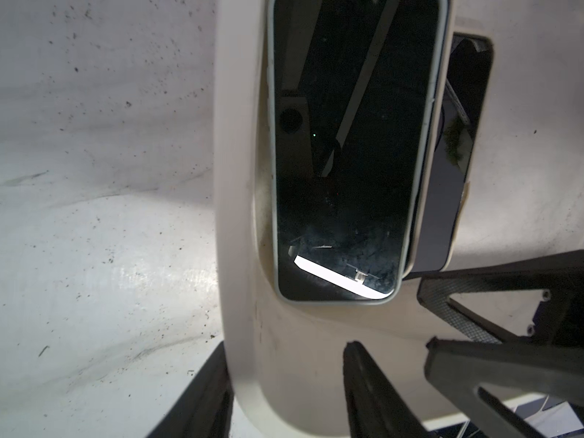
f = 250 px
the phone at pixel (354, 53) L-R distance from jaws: right by 2.7 centimetres
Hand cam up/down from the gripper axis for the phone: up
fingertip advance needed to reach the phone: 6.6 centimetres
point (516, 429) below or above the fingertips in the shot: below
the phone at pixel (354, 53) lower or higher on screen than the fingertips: higher
